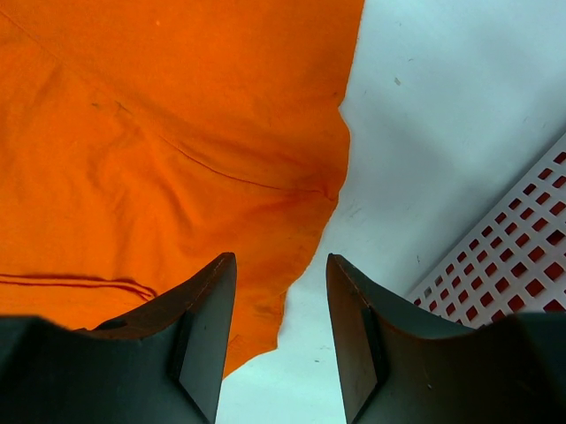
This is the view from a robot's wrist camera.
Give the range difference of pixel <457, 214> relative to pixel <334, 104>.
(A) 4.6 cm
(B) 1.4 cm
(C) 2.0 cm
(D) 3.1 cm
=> A
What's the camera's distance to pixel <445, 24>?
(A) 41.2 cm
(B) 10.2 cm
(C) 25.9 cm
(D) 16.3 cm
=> D
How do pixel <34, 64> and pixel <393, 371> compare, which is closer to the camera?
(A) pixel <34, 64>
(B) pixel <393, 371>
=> B
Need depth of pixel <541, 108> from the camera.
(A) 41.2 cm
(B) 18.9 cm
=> B
